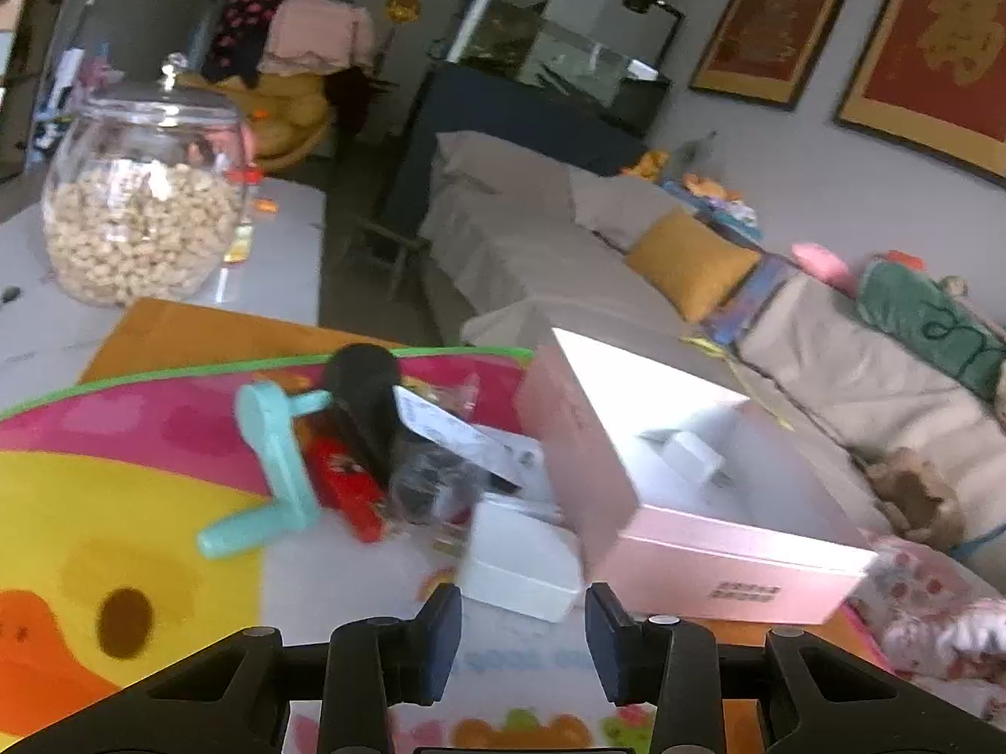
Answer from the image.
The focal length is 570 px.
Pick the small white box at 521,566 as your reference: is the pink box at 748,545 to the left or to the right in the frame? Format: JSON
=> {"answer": "right"}
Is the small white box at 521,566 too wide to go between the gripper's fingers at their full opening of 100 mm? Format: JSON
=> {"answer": false}
